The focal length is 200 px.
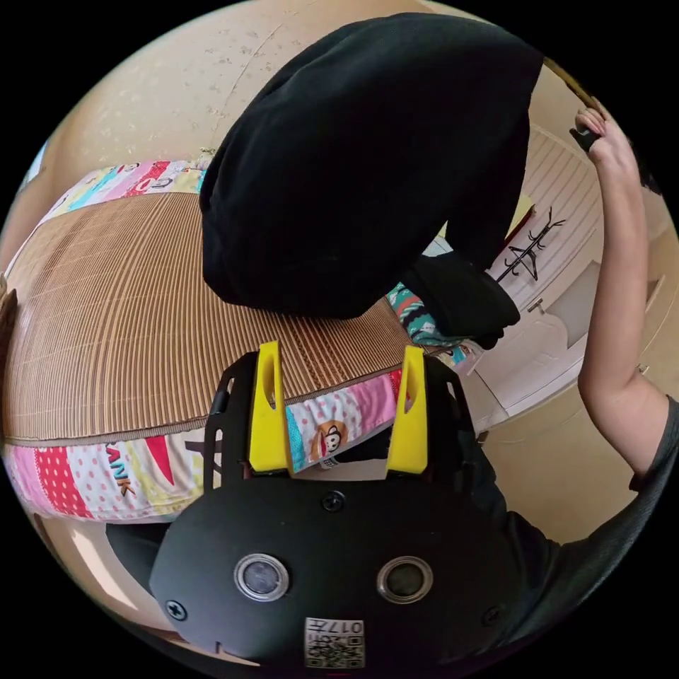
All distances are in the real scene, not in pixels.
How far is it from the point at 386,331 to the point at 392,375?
120mm

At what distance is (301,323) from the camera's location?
13.51 inches

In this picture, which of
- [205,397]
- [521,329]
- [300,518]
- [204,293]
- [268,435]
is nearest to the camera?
[300,518]

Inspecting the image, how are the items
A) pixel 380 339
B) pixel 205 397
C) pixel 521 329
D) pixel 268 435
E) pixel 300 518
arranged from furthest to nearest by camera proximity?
pixel 521 329 → pixel 380 339 → pixel 205 397 → pixel 268 435 → pixel 300 518

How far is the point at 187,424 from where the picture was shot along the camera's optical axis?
0.169m

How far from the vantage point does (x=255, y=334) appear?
0.285m

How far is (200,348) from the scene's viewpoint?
0.228m

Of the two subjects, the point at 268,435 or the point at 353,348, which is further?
the point at 353,348

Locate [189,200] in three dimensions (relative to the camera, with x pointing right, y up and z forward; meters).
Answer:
(-0.490, 0.466, 0.416)

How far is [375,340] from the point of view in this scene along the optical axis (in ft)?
1.344

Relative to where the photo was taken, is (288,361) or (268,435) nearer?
(268,435)

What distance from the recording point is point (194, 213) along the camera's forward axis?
0.389 m

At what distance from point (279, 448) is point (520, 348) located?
6.891ft

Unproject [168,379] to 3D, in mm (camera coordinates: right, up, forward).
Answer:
(-210, -40, 183)

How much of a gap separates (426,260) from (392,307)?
16.2 centimetres

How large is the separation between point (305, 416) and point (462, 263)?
24.34 inches

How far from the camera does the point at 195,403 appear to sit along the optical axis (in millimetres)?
187

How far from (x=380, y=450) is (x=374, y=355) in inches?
12.31

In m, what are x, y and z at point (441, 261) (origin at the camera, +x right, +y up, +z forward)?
(0.288, 0.248, 0.511)

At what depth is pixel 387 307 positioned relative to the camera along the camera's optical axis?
0.527m

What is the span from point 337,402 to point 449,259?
0.545 metres

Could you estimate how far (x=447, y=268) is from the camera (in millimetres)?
484
